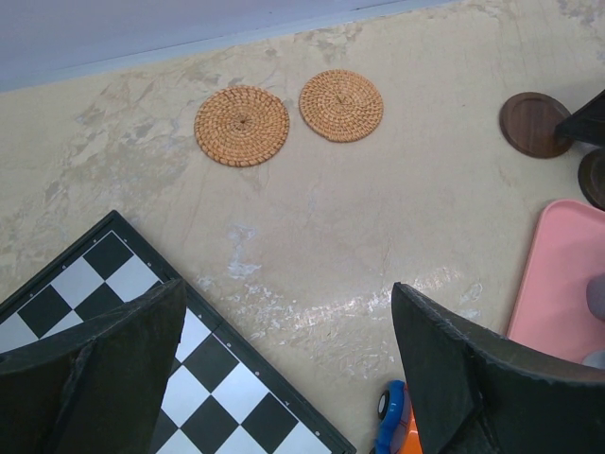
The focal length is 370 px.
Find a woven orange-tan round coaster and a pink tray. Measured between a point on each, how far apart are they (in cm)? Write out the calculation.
Woven orange-tan round coaster: at (242, 123), depth: about 42.0 cm
Pink tray: at (553, 322), depth: about 36.2 cm
Gap in the image plane: about 38.3 cm
Depth gap = 42.0 - 36.2 = 5.8 cm
Distance = sqrt(gap in the image plane^2 + depth gap^2) = sqrt(38.3^2 + 5.8^2) = 38.7 cm
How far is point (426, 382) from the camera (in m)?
0.105
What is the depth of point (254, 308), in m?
0.358
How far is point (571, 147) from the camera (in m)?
0.431
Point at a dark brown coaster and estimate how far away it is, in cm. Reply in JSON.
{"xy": [530, 115], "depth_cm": 44.0}
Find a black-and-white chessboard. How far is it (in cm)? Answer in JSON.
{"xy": [228, 404], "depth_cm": 31.1}
